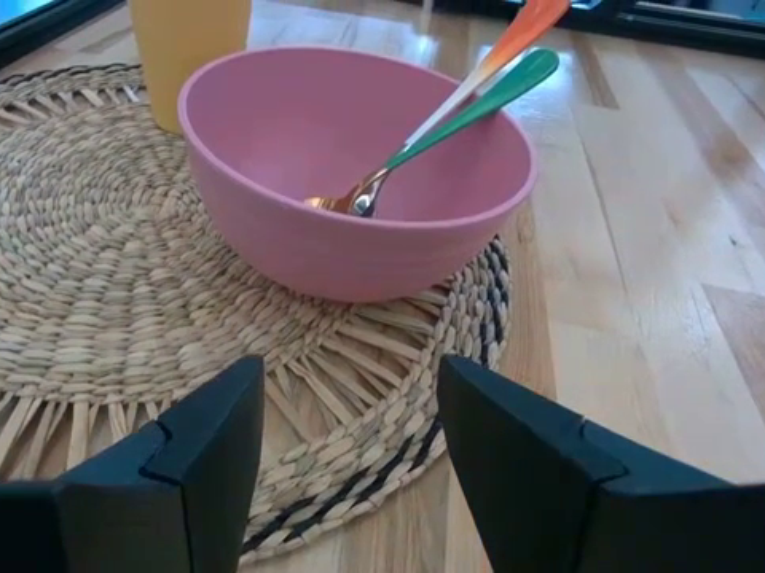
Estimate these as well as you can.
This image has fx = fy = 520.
* **in-plane offset from the gripper's centerline to the green spoon near (539,62):** right: 9.5 cm; up: 7.4 cm
* **remaining TCP advance to the green spoon near (539,62):** 16.0 cm
* **the bowl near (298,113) offset from gripper (L/R):** left: 1.6 cm
* **the bowl z distance from camera:** 27.4 cm
* **the bowl height off gripper centerline, wrist view:** up: 5.1 cm
